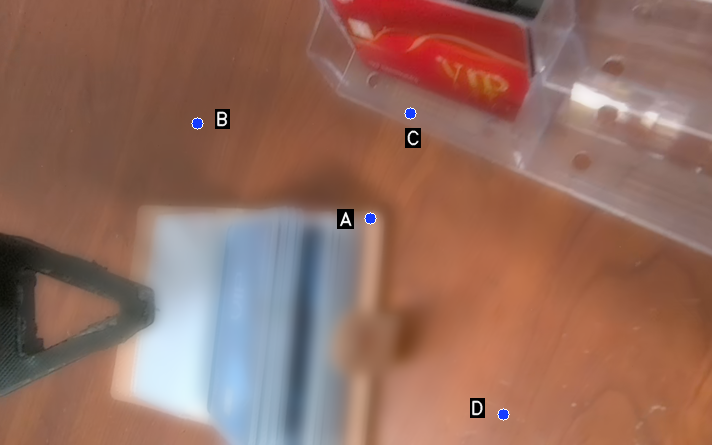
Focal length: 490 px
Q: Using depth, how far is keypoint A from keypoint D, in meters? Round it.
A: approx. 0.09 meters
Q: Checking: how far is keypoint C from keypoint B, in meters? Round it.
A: approx. 0.14 meters
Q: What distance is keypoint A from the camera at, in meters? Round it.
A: approx. 0.22 meters
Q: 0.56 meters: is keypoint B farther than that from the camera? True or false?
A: false
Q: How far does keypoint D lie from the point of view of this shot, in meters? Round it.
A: approx. 0.18 meters
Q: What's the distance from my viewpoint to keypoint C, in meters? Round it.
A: approx. 0.22 meters
